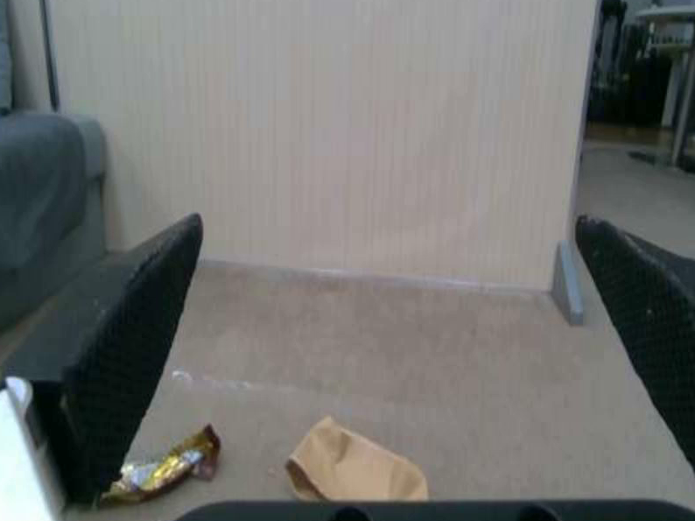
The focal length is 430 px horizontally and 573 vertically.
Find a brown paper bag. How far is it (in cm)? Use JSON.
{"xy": [335, 465], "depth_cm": 54.9}
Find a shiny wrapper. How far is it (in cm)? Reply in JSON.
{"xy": [151, 478], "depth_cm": 57.1}
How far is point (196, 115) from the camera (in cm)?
109.7
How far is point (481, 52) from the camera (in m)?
0.998
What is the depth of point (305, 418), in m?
0.689
